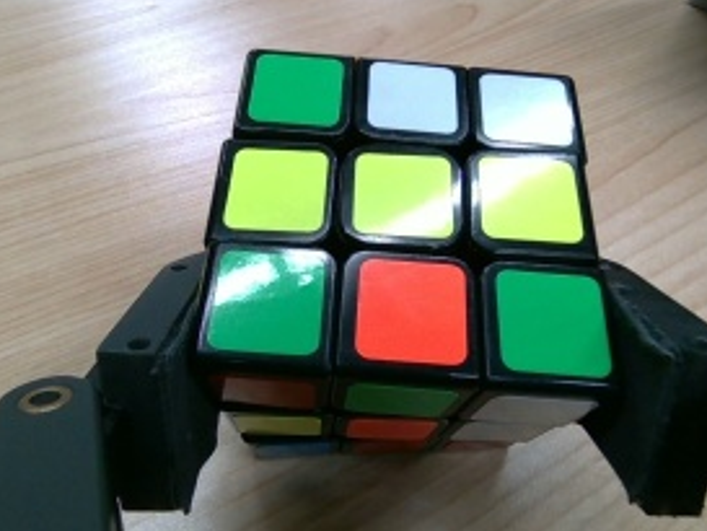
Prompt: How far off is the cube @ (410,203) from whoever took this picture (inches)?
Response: 3.0 inches.

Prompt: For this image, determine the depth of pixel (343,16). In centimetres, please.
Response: 22.8 centimetres.

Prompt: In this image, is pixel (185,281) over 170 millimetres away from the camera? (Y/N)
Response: N.

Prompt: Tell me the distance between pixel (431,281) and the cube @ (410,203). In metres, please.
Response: 0.012 metres.

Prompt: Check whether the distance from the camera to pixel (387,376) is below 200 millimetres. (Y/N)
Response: Y.

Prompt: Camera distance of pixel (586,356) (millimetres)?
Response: 70 millimetres.

